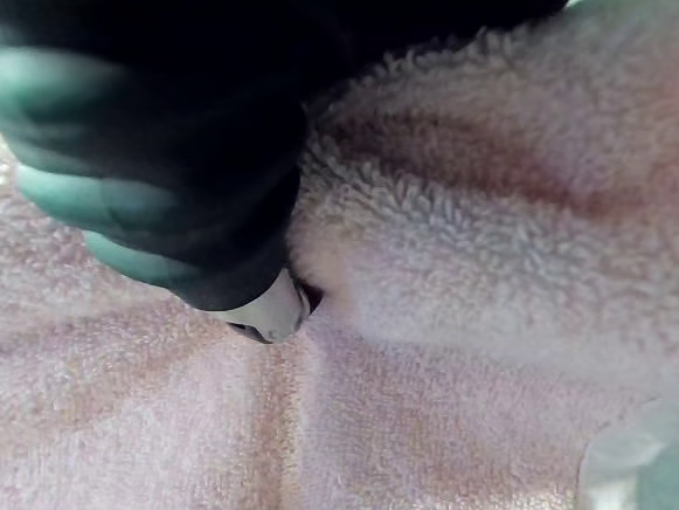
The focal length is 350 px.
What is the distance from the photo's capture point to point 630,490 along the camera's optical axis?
135 mm

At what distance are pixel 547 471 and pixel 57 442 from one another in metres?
0.177

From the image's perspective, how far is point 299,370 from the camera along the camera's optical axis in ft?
0.401

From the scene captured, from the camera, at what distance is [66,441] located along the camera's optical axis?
110 millimetres

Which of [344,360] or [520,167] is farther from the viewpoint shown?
[344,360]

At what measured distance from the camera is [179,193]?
0.057 meters

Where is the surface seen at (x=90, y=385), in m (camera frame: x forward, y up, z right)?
(0.109, -0.042, -0.080)

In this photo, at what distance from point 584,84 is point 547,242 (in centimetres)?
3.7

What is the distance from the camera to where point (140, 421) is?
0.113 m

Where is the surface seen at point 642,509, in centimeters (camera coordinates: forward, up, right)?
(13.5, -10.0, 11.9)

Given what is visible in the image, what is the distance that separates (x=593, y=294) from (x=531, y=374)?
40mm

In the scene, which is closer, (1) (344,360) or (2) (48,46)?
(2) (48,46)

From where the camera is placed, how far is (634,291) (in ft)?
0.317

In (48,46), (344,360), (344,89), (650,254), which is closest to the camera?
(48,46)

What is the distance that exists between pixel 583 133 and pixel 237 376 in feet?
0.391

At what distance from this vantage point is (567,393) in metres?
0.129

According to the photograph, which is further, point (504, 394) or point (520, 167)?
point (504, 394)

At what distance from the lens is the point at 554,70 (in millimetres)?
77

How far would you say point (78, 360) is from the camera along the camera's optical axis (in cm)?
10.7

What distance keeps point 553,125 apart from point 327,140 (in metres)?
0.054

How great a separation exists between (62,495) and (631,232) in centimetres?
18.9

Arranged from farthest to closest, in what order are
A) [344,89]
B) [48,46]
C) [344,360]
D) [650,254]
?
[344,360]
[650,254]
[344,89]
[48,46]

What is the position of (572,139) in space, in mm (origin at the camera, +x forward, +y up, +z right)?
(87, 27, 55)
